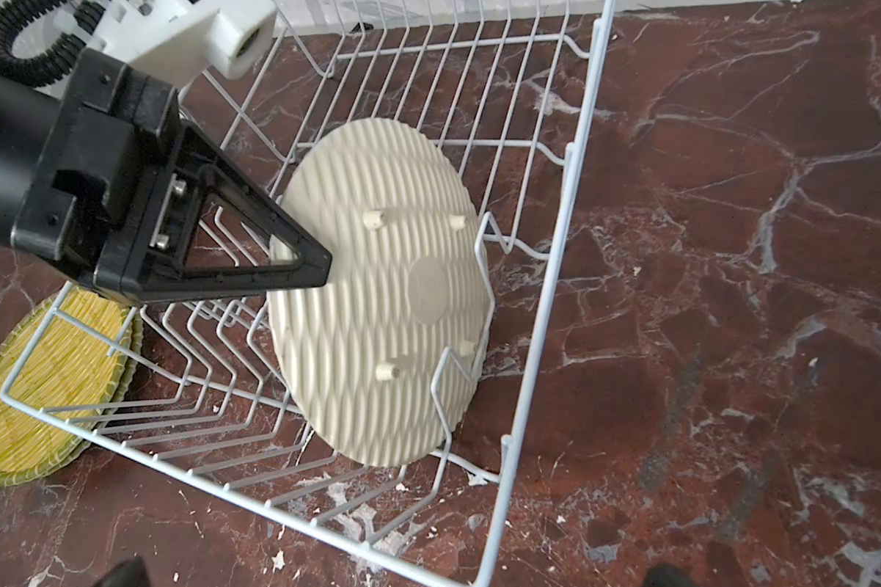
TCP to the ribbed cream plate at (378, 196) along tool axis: 0.186 m
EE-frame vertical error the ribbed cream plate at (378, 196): 0.020 m up
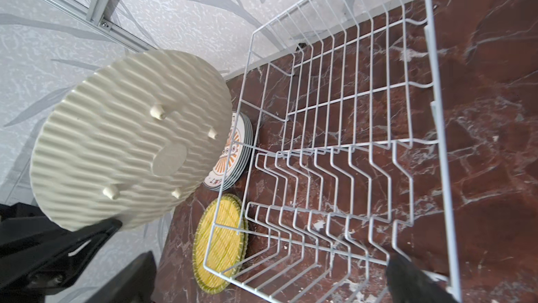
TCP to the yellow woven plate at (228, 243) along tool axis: 0.281 m
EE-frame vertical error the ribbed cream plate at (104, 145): 0.005 m up
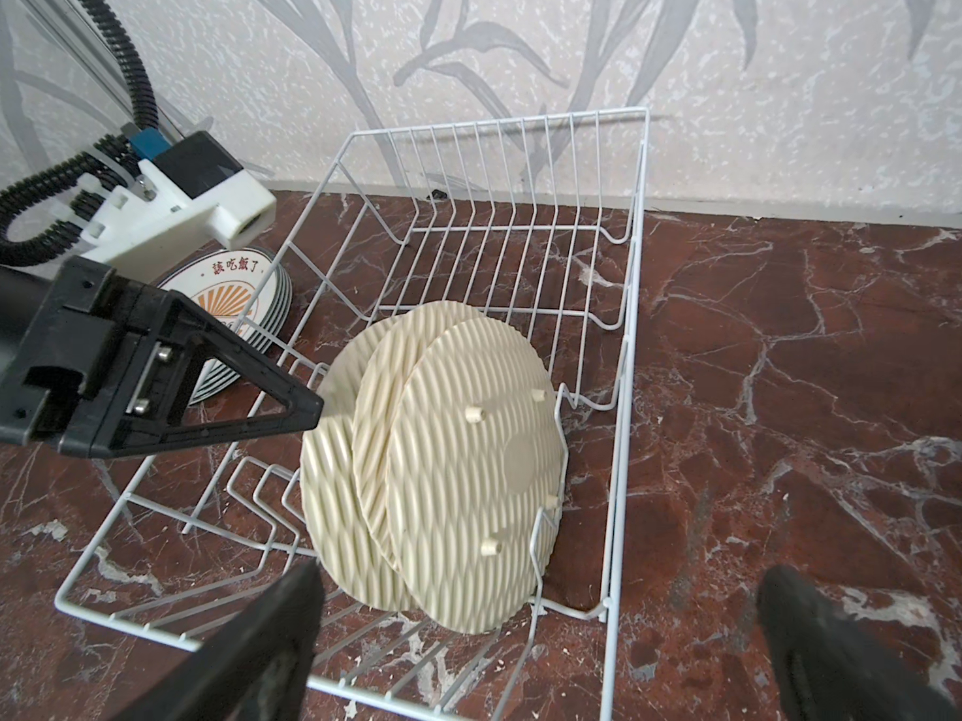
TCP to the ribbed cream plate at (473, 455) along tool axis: 0.133 m
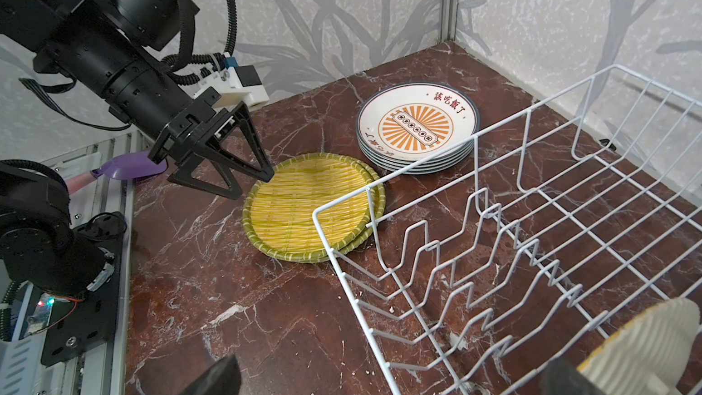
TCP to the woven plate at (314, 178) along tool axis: 0.363 m
